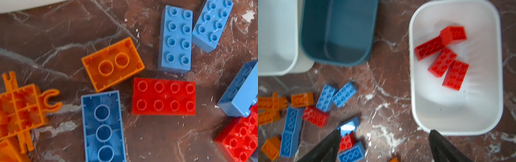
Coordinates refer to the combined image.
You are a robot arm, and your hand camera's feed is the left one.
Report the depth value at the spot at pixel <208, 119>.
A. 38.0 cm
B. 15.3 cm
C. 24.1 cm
C.

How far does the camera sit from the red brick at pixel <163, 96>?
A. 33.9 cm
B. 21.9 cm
B.

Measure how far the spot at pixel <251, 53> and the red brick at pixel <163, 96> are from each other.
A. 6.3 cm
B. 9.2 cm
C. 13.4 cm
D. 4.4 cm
C.

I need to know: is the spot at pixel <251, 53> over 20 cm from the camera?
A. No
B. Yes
B.

